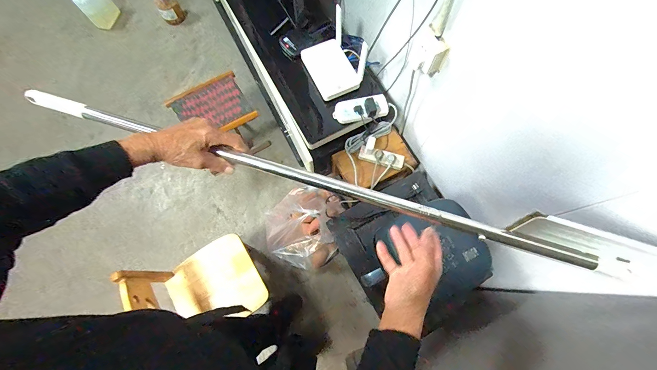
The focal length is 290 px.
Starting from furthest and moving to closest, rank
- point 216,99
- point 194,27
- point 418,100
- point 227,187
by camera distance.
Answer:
1. point 194,27
2. point 227,187
3. point 216,99
4. point 418,100

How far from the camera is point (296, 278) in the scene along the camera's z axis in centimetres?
130.6

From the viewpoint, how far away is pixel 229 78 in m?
1.30

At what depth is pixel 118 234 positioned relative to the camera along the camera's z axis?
1.31 metres

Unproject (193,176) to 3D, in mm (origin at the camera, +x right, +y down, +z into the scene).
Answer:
(-644, -38, 1380)

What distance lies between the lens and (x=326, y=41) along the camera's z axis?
42.85 inches

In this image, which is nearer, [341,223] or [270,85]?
[341,223]

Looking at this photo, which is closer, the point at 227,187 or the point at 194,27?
the point at 227,187

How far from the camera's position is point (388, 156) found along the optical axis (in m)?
1.12

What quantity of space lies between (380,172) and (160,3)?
5.457ft

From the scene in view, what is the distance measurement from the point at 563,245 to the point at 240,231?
121.0 cm

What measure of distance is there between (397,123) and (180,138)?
950 mm

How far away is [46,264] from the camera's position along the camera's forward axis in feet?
3.84

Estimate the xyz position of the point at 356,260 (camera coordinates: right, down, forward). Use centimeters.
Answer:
(10.0, 26.5, 102.3)

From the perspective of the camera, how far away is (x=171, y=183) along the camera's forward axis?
4.636 ft

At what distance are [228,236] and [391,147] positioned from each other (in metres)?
0.72

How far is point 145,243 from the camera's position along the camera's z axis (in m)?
1.37

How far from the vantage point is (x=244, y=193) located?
1447 millimetres

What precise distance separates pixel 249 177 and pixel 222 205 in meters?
0.19

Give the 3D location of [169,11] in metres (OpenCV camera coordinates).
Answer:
(-0.960, -1.046, 1.748)

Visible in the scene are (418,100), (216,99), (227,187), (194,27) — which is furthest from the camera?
(194,27)

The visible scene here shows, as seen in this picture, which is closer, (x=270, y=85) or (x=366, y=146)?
(x=366, y=146)

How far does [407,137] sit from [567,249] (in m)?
0.81
